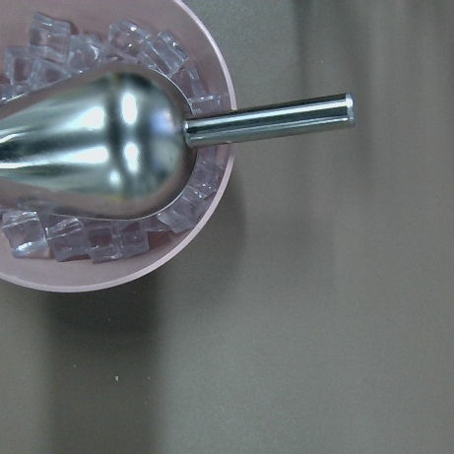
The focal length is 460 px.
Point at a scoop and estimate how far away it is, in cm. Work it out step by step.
Position in the image: (97, 145)
Opposite edges: (130, 65), (175, 197)
Size in the image = sqrt((175 - 130)**2 + (197 - 65)**2) = 139 px
Actual size ~ 8.1 cm
Depth = focal length * actual size / size in the image = 460 * 8.1 / 139 = 26.8 cm
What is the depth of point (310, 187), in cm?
36.8
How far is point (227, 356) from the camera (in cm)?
36.5
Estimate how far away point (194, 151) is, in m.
0.27
